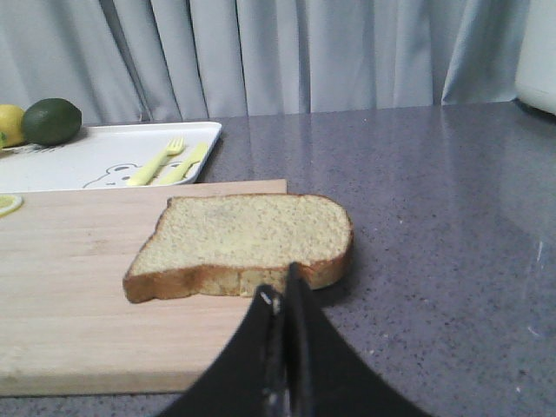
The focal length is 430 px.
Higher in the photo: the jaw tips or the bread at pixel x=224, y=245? The bread at pixel x=224, y=245
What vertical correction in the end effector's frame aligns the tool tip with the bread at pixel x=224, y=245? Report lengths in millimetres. 56 mm down
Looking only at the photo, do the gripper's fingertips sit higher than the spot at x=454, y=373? Yes
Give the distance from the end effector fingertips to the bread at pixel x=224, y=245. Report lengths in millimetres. Approximately 168 mm
